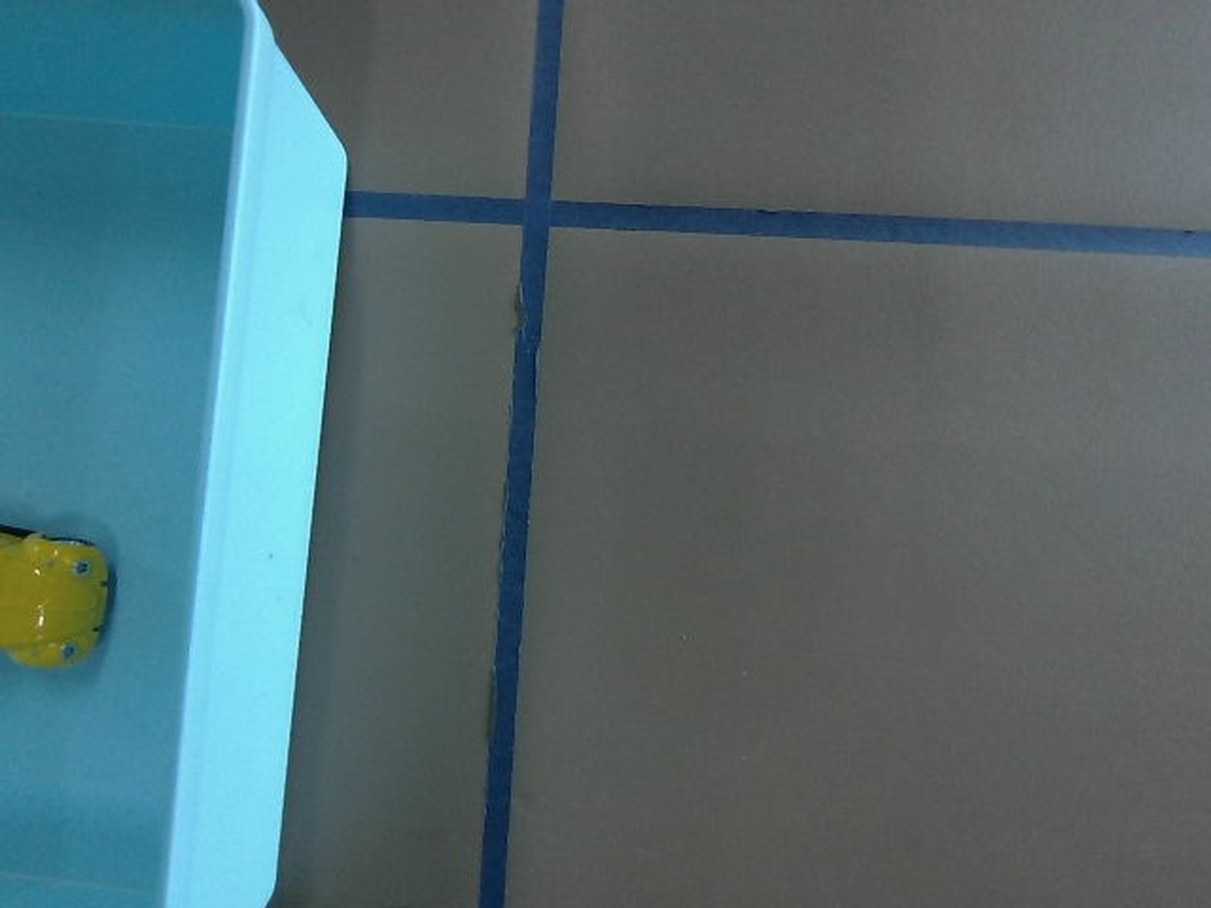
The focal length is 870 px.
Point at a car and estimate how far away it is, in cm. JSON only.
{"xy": [48, 602], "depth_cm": 32.7}
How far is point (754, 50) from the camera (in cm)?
34.2
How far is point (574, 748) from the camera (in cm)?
34.2
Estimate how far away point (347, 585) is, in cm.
34.6
